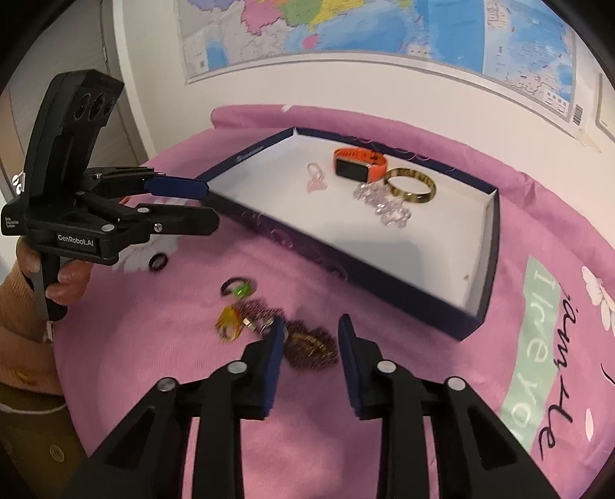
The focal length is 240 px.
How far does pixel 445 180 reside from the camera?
229mm

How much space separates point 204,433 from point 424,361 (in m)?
0.128

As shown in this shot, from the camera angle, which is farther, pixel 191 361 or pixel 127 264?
pixel 127 264

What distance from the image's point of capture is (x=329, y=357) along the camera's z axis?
0.125 m

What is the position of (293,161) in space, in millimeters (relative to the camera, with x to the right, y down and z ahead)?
(-21, -139, 292)

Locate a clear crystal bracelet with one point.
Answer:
(384, 205)

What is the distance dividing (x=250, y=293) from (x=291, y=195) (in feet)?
0.400

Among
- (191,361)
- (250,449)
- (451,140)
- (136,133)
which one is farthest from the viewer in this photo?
(136,133)

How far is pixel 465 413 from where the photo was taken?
0.049m

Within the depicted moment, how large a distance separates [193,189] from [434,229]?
0.731 ft

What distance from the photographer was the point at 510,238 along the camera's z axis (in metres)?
0.180

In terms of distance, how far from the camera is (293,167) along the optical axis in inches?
10.98

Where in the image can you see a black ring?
(158, 262)

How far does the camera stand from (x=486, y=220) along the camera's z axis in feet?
0.642

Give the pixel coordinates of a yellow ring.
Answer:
(228,324)

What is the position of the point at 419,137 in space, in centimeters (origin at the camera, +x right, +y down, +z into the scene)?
(15.7, -18.0, 27.0)

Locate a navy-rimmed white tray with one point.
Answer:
[477,311]

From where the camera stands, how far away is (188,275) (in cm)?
18.4

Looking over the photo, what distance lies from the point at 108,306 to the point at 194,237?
117 mm

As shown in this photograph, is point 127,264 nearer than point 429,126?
Yes

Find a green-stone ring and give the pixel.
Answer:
(238, 288)

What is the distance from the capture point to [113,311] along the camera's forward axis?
162 millimetres

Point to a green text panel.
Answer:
(538,346)
